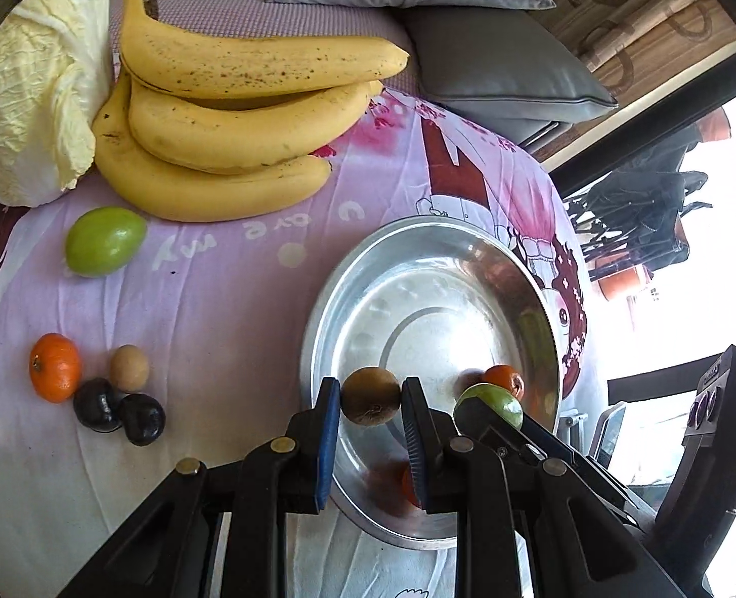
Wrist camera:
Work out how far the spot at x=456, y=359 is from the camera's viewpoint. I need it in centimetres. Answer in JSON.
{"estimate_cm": 23.1}
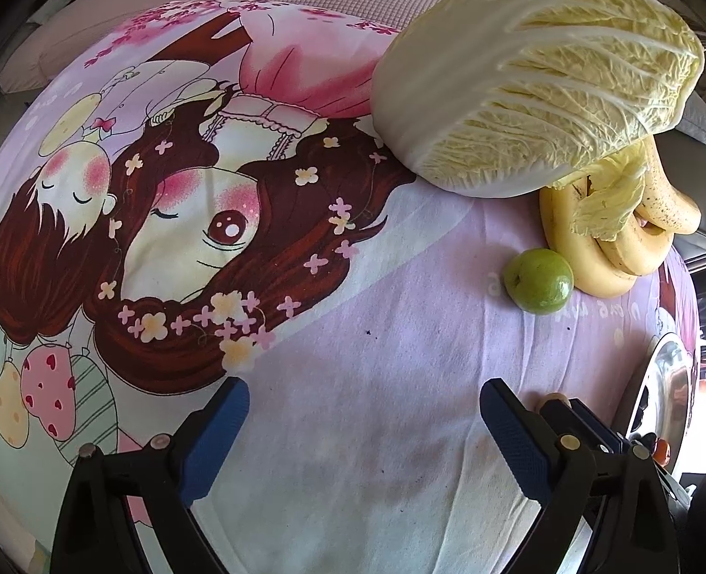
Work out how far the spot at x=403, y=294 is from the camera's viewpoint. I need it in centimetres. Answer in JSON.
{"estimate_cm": 14.4}
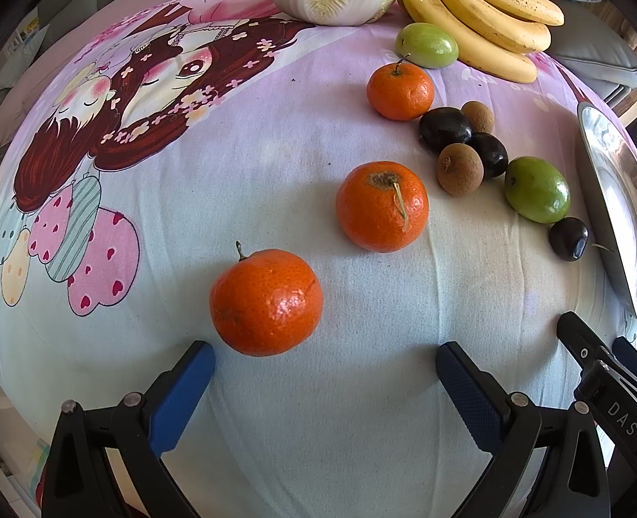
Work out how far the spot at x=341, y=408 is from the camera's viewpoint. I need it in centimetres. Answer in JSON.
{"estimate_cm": 9.4}
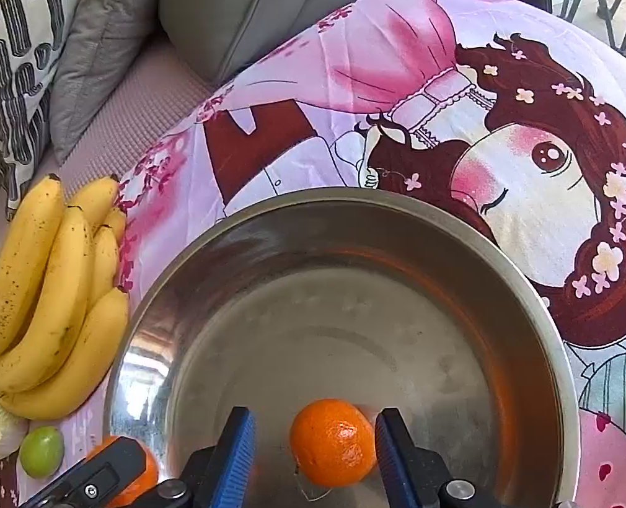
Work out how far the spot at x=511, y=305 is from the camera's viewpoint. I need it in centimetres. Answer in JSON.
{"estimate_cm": 12.8}
